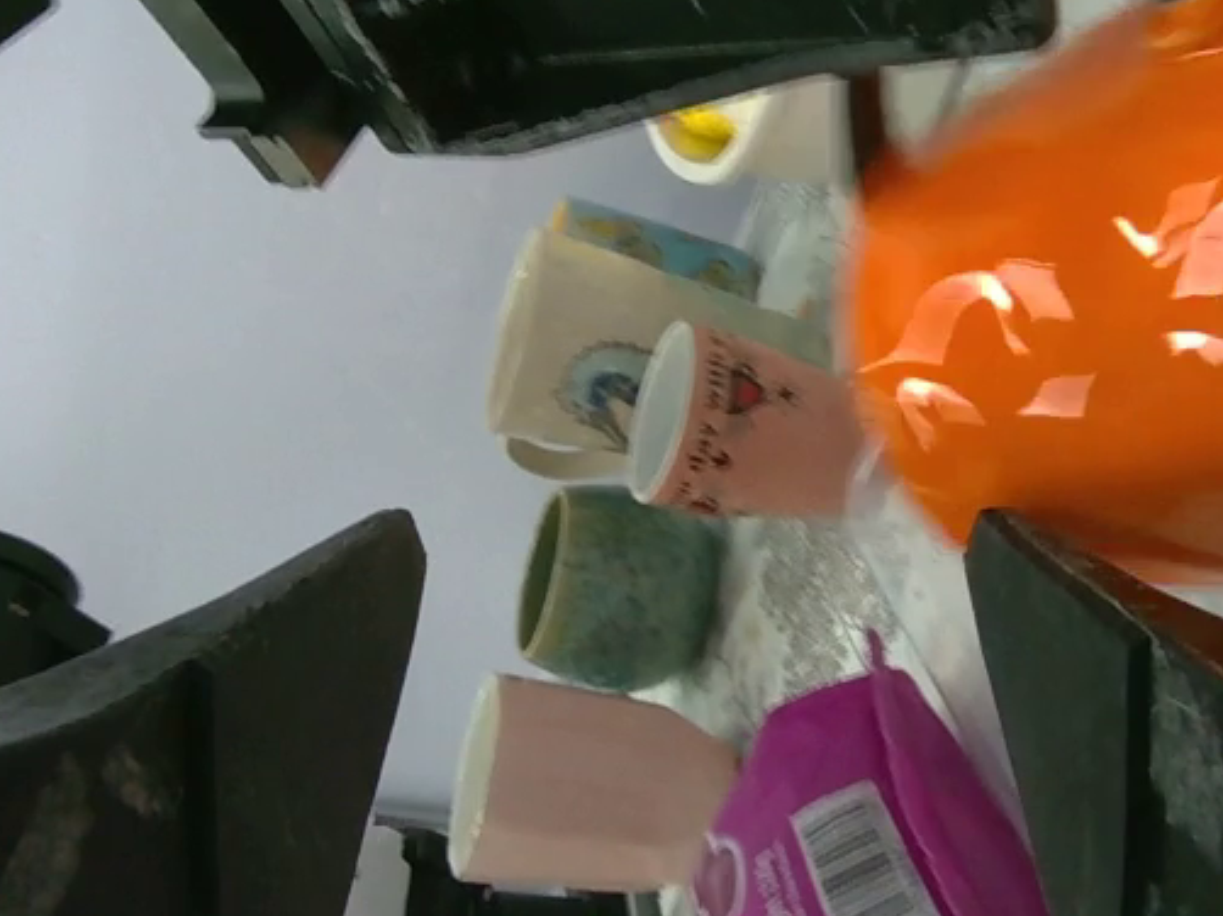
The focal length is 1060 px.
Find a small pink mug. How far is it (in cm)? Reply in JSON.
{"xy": [744, 422], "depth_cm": 36.5}
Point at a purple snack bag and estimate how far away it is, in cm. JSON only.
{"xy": [866, 873], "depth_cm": 24.4}
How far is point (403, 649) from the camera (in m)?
0.142
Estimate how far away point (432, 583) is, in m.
0.809
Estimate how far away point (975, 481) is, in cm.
14.0
